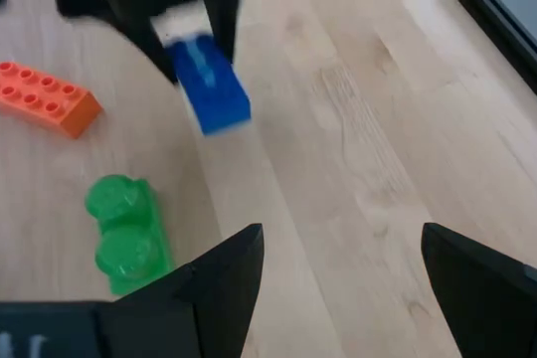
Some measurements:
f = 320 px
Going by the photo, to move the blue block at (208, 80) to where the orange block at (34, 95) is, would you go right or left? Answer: left
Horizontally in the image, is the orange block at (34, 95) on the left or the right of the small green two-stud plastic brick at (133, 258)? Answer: left
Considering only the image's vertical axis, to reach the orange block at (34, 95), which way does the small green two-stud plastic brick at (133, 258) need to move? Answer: up
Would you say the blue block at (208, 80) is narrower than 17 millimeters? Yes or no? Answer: No
